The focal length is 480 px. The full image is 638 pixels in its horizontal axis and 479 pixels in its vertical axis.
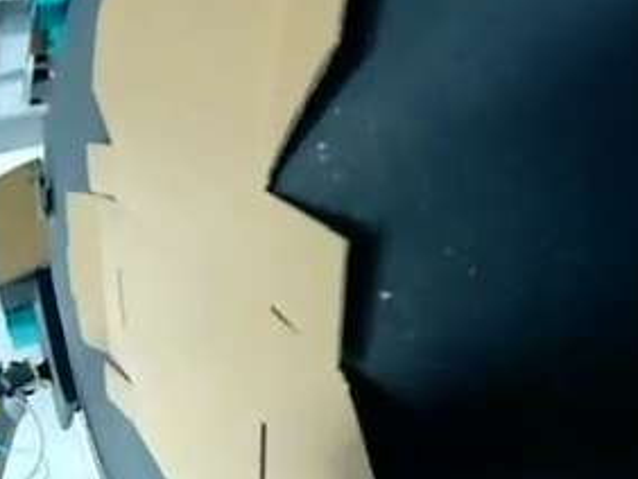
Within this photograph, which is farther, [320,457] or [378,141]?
[320,457]

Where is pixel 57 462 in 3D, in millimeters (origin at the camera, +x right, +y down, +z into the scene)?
(-1712, 1298, 2454)

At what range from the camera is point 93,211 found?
35.7 centimetres

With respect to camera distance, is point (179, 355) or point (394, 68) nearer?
point (394, 68)

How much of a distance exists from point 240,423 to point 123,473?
436 millimetres

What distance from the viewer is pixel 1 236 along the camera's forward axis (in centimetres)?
117.5

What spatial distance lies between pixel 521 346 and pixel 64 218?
57.6 centimetres

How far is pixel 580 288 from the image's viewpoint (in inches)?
2.84

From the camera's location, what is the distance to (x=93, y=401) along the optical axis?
0.56 metres

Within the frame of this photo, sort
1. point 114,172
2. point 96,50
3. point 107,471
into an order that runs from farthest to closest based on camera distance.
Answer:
point 107,471 > point 96,50 > point 114,172

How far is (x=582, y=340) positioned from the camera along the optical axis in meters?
0.07

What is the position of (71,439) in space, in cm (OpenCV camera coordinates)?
(-162.7, 117.7, 255.4)

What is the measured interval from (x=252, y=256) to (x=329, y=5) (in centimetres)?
8.3

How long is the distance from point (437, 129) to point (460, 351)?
0.05 metres

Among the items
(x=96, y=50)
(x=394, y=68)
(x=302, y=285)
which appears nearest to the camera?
(x=394, y=68)

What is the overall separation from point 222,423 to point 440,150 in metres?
0.16

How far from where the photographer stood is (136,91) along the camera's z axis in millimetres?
239

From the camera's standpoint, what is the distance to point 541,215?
3.06 inches

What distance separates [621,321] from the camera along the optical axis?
6.6 cm

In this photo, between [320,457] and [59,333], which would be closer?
[320,457]

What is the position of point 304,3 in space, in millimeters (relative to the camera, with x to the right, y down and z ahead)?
(-5, -66, 119)

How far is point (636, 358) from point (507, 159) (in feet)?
0.14

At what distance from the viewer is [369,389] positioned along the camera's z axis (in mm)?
118
